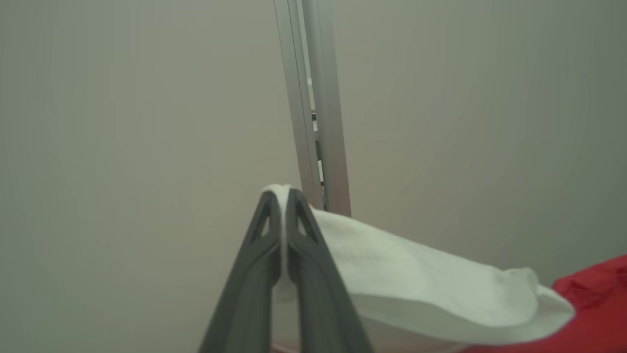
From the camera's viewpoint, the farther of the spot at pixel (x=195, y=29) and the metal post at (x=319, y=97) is the metal post at (x=319, y=97).
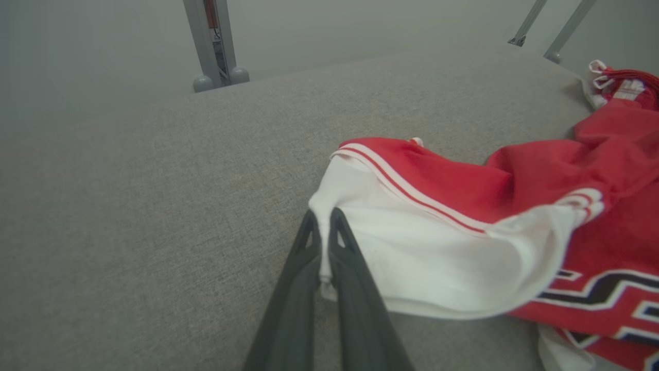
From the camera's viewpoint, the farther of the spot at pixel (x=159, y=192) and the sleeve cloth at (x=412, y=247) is the spot at pixel (x=159, y=192).
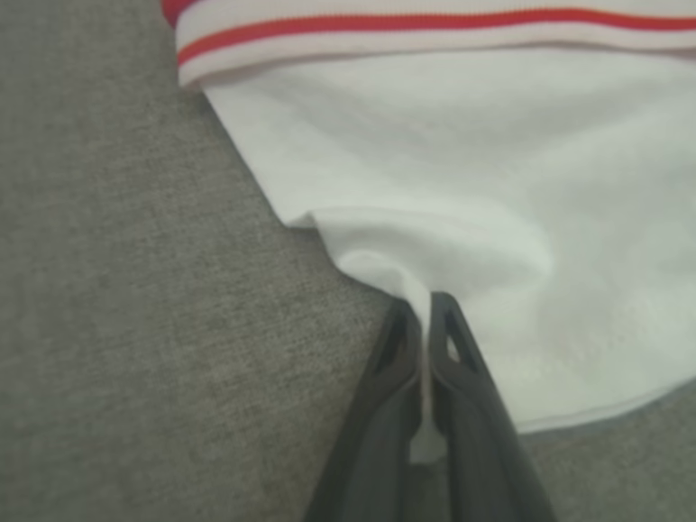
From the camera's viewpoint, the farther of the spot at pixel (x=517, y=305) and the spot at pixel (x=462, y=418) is the spot at pixel (x=517, y=305).
